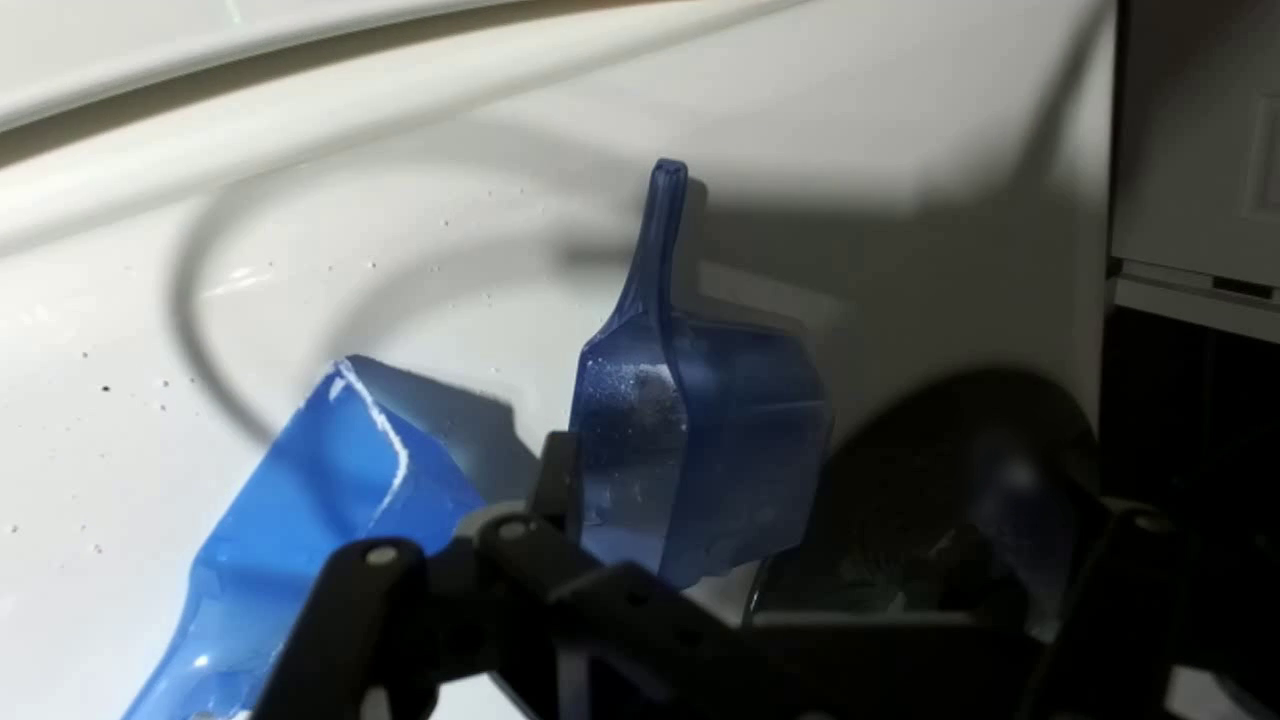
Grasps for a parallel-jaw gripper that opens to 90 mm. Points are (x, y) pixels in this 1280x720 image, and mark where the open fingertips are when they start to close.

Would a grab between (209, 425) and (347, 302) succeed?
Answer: No

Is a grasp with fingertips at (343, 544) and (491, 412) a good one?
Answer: Yes

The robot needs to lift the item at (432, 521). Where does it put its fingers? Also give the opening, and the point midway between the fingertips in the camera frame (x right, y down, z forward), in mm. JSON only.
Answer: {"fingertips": [[344, 511], [453, 418]], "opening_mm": 37, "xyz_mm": [-66, 27, 198]}

